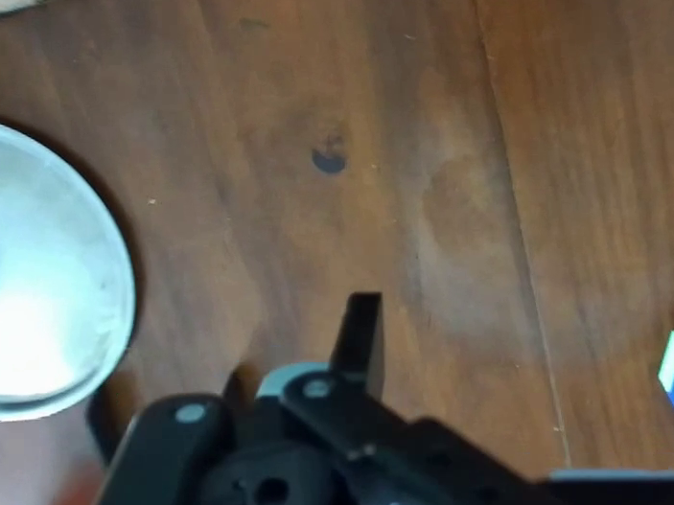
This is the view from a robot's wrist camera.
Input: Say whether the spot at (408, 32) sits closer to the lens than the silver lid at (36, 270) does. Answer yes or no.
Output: Yes.
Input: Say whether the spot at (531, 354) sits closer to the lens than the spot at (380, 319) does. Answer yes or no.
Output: No.
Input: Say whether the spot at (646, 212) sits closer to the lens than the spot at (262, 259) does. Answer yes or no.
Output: Yes.
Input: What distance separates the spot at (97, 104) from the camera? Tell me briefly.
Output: Maybe 41.9 cm.
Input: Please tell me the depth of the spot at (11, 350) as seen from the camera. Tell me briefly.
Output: The camera is 47.8 cm from the spot at (11, 350).
